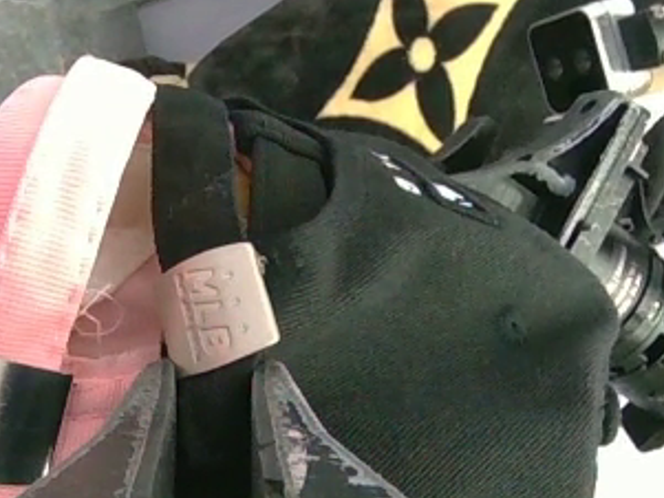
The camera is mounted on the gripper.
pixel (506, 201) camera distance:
31.3 centimeters
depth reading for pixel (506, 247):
19.1 centimeters
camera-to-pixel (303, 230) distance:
16.8 centimeters
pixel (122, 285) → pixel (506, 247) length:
8.4 centimeters
